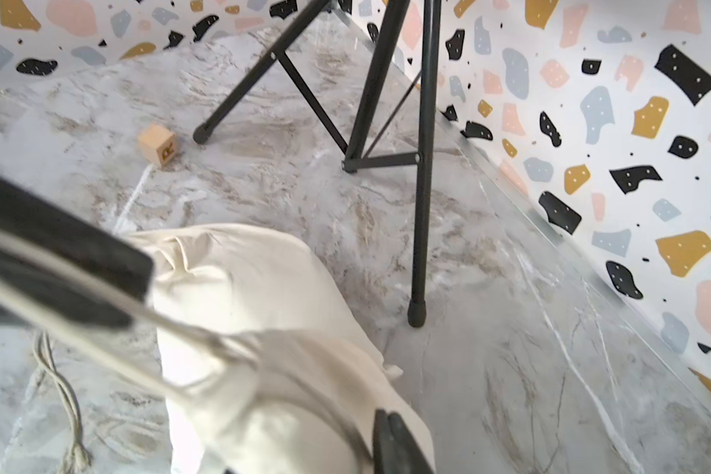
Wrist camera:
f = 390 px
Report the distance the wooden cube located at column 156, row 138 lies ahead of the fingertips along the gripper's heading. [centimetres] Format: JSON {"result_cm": 36.3}
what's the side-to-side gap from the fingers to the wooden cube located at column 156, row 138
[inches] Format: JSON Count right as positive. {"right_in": -7.9}
